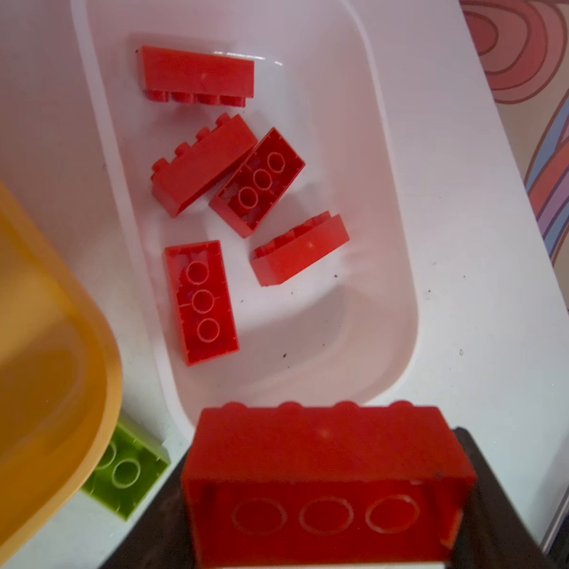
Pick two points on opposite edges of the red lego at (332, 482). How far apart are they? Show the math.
Real size ~ 6.4 cm
Edge pixels: (183, 486), (475, 479)
Apparent size = sqrt((475 - 183)**2 + (486 - 479)**2) = 292 px
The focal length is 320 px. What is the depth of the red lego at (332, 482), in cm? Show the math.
Distance = focal length * real size / apparent size = 320 * 6.4 / 292 = 7.0 cm
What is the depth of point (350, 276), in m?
0.25
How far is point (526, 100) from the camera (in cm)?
41.2
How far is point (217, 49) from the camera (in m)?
0.22
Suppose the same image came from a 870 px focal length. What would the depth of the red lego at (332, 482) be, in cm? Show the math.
Distance = focal length * real size / apparent size = 870 * 6.4 / 292 = 19.1 cm
